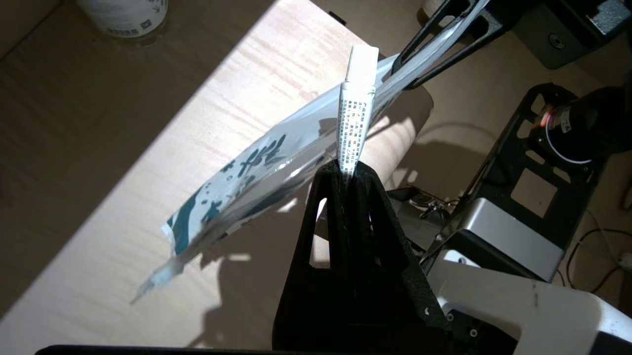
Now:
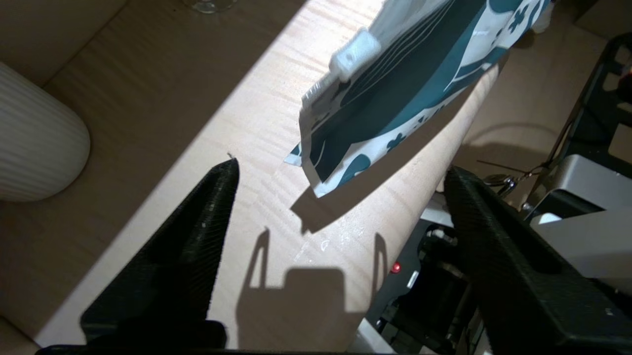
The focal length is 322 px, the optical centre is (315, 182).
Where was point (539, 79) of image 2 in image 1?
[488, 82]
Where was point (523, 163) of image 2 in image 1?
[463, 163]
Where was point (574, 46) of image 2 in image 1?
[523, 53]
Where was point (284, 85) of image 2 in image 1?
[209, 135]
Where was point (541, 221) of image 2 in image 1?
[446, 256]
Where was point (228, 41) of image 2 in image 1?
[153, 81]
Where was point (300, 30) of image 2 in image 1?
[229, 76]
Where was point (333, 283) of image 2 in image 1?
[243, 333]
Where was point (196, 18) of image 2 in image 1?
[119, 52]
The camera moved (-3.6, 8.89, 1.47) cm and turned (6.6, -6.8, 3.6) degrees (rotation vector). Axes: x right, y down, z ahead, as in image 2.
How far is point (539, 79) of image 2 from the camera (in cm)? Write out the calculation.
In image 1: (488, 82)
Lens distortion: small
Without the rotation = (488, 82) rotated by (-6.6, 6.8, -3.6) degrees = (528, 104)
Disparity in y = 104 - 79 = 25 px
Pixels from centre = 104 - 182 = -78 px
Depth = (focal length * move down - pixels from centre * move ahead) / disparity = (322 * 8.89 - (-78) * 1.47) / 25 = (2862.58 - (-114.66)) / 25 = 2977.24 / 25 = 119.1 cm
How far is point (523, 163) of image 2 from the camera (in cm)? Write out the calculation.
In image 1: (463, 163)
Lens distortion: small
Without the rotation = (463, 163) rotated by (-6.6, 6.8, -3.6) degrees = (511, 189)
Disparity in y = 189 - 163 = 26 px
Pixels from centre = 189 - 182 = 7 px
Depth = (focal length * move down - pixels from centre * move ahead) / disparity = (322 * 8.89 - 7 * 1.47) / 26 = (2862.58 - 10.29) / 26 = 2852.29 / 26 = 109.7 cm
